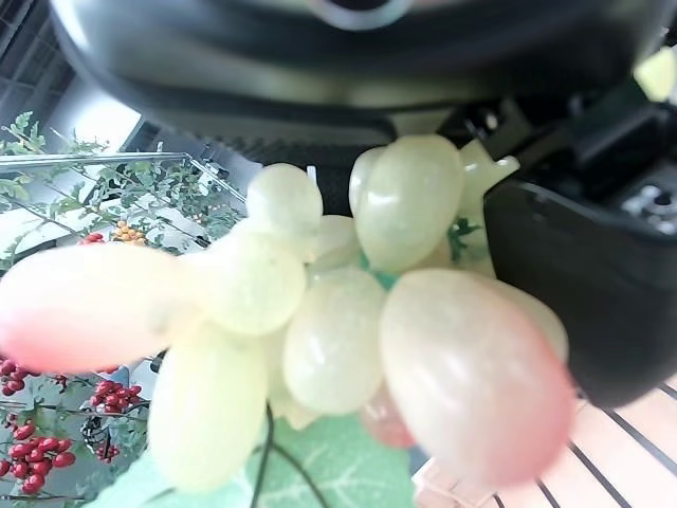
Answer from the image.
Question: Please tell me the depth of the spot at (278, 333) as seen from the camera.
(A) 2.8 in (B) 1.6 in
Answer: A

Question: Find the distance between the spot at (278, 333) and the spot at (619, 360).
(A) 2.7 in (B) 4.8 in (C) 8.6 in
Answer: A

Question: How far away from the viewer does the spot at (262, 337) sit?
(A) 8.9 in (B) 2.8 in (C) 5.0 in (D) 1.6 in
Answer: B

Question: Depth reading at the spot at (485, 185)?
(A) 2.8 in (B) 12.4 in (C) 25.9 in (D) 5.9 in
Answer: A

Question: What's the camera's distance to the spot at (619, 360)?
(A) 5.3 in (B) 2.4 in (C) 11.5 in
Answer: B

Question: What's the z-distance of the spot at (507, 228) from the camera?
(A) 4.3 in (B) 2.6 in
Answer: B

Question: Work out how far the spot at (374, 345) is from the camera's viewpoint.
(A) 1.6 in (B) 1.0 in (C) 0.6 in (D) 2.6 in
Answer: D

Question: How far away does the spot at (419, 204) sit from the point where this was shot?
(A) 1.4 in (B) 2.6 in (C) 0.8 in (D) 0.4 in
Answer: B

